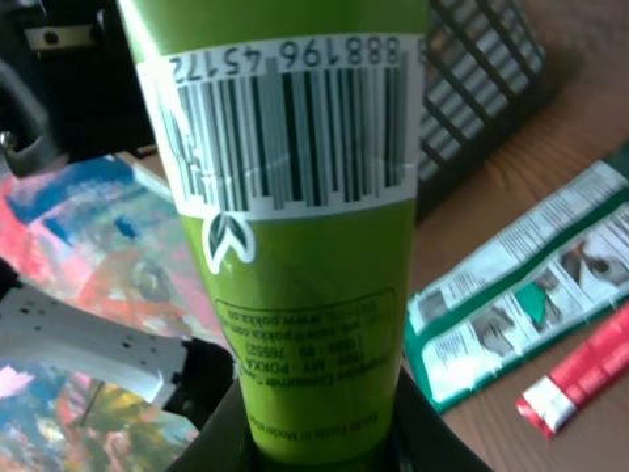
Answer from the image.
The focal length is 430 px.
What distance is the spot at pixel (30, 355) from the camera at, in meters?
0.423 m
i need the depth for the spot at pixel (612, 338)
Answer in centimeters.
30.7 cm
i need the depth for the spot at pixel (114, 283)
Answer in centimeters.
109.0 cm
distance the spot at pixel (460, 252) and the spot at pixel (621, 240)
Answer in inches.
6.8 in
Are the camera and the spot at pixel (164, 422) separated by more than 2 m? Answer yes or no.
No
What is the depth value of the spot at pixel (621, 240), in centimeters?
33.8 cm
